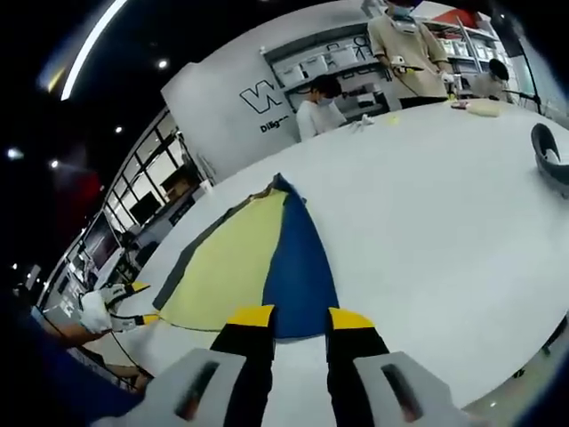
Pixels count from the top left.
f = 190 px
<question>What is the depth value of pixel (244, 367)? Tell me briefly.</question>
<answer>2.2 inches from the camera.</answer>
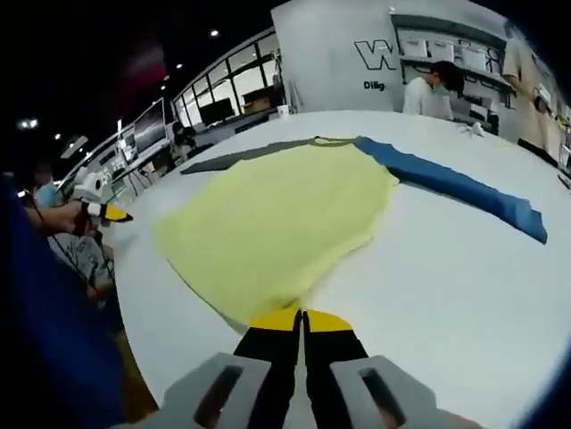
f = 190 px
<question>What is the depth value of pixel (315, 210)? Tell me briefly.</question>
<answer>8.5 inches from the camera.</answer>
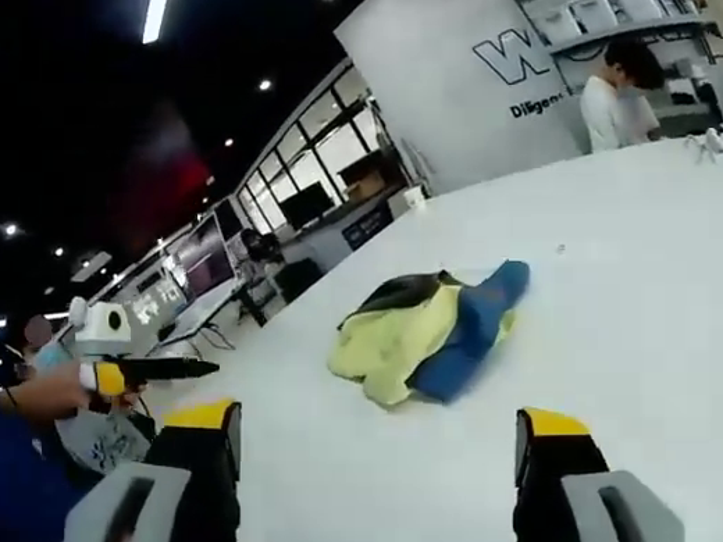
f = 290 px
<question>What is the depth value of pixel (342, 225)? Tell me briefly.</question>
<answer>95.2 inches from the camera.</answer>
